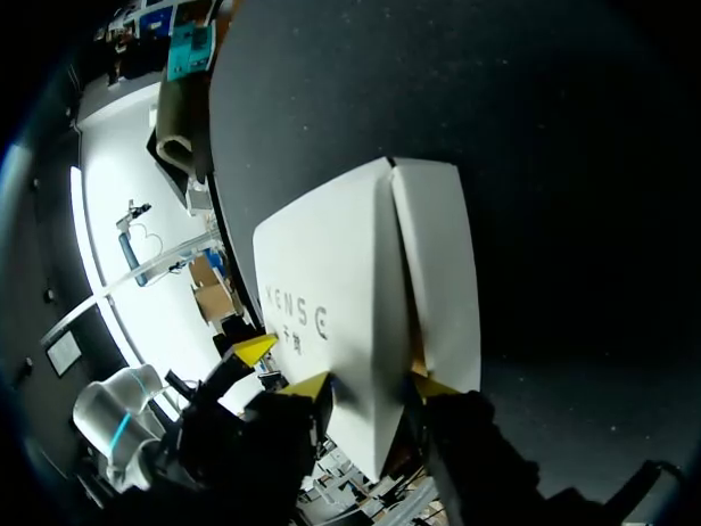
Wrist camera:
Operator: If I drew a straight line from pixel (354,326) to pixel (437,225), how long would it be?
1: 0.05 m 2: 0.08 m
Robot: 1
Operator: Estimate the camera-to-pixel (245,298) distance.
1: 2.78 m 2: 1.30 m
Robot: 2
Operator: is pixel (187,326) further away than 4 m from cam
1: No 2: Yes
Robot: 1
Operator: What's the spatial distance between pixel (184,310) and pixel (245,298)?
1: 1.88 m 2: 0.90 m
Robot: 1
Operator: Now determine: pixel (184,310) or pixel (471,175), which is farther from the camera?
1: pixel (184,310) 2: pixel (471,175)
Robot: 1
